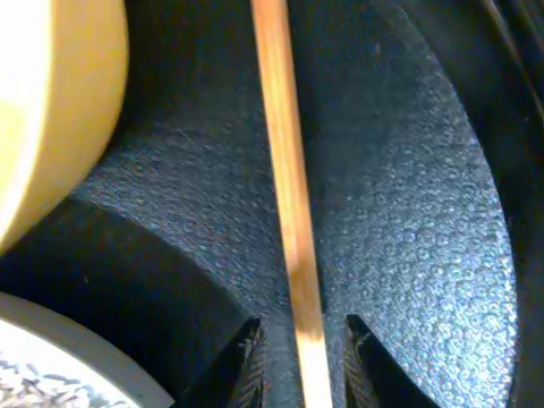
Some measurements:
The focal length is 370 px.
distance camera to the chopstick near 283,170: 98 mm
